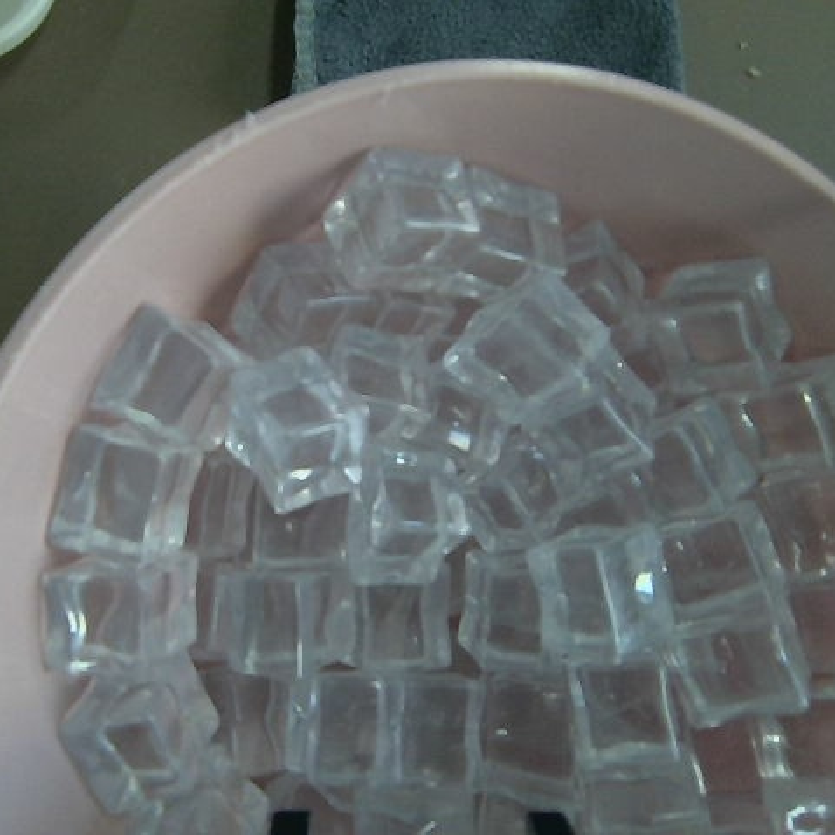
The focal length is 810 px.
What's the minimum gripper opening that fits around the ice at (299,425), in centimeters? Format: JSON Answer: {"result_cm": 3}
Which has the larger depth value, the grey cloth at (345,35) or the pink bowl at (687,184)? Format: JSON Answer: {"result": "grey cloth"}
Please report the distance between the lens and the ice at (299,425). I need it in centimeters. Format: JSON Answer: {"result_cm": 17}
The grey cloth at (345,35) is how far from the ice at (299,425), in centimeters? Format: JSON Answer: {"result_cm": 13}
